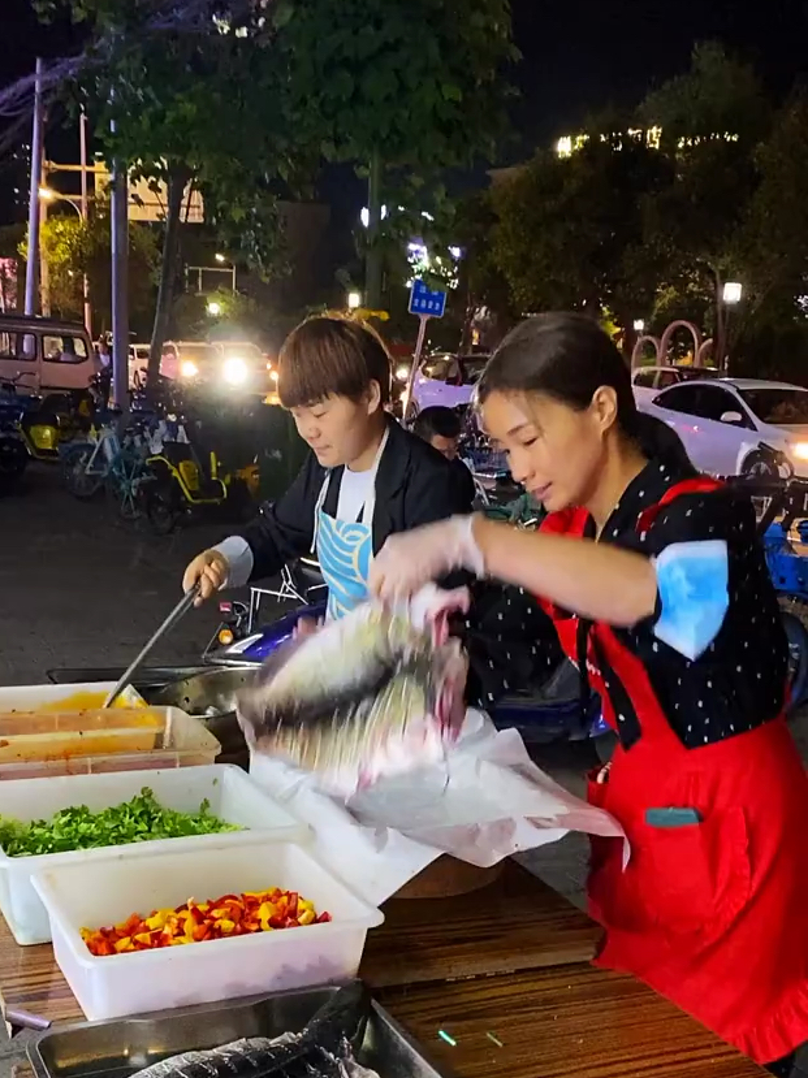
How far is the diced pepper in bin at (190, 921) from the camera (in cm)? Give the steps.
Endpoints: (82, 939), (313, 903)
True size: about 34.0 cm
Size in the image = sqrt((313 - 82)^2 + (939 - 903)^2) = 234 px
Focal length: about 1280 px
Depth = focal length * true size / size in the image = 1280 * 34.0 / 234 = 186.0 cm
